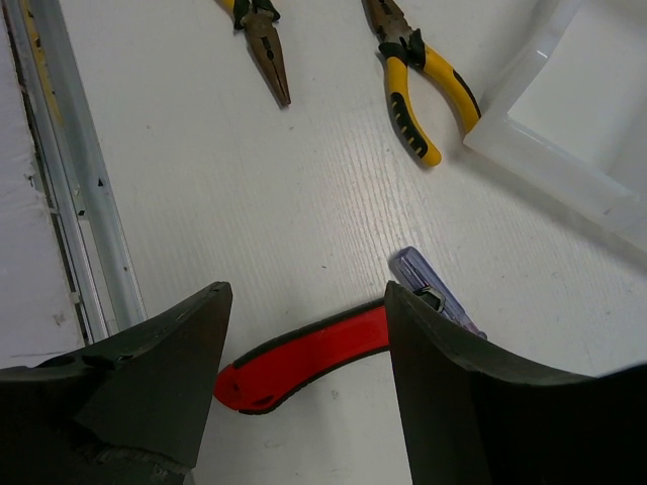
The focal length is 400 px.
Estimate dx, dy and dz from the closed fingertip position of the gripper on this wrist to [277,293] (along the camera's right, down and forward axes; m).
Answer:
(-0.026, 0.015, 0.125)

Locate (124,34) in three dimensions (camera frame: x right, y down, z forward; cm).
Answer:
(-14.6, -15.7, 28.8)

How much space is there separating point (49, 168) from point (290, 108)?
0.578 feet

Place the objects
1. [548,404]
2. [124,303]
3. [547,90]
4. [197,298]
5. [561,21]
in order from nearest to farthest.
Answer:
[548,404]
[197,298]
[561,21]
[124,303]
[547,90]

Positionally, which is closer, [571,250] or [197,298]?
[197,298]

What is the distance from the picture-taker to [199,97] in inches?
11.24

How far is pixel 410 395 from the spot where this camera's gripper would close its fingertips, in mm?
55

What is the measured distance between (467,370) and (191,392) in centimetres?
7.5

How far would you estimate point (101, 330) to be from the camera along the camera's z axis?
0.862ft

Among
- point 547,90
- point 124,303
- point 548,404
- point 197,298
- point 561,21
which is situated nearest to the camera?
point 548,404

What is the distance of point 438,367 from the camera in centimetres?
8.5

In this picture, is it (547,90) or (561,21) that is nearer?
(561,21)

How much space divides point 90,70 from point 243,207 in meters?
0.151

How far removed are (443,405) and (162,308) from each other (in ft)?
0.763

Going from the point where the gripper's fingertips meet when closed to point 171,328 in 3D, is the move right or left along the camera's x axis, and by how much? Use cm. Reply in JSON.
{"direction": "left", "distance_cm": 3.1}

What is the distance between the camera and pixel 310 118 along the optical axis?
0.287 meters

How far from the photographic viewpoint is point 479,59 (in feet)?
0.976

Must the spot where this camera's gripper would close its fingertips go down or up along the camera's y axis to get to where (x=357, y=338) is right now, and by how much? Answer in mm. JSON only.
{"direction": "down", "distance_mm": 41}

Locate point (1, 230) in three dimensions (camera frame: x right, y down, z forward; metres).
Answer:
(-0.219, -0.012, 0.266)

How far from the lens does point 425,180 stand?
287 millimetres

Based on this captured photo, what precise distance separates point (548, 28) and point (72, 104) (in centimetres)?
31.5

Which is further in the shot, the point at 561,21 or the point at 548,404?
the point at 561,21

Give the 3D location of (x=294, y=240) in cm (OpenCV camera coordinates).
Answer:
(-2.0, -0.5, 27.9)

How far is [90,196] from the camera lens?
27.6 cm

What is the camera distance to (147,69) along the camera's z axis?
0.938 feet

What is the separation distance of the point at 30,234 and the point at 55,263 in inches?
1.03

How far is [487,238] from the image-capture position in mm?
285
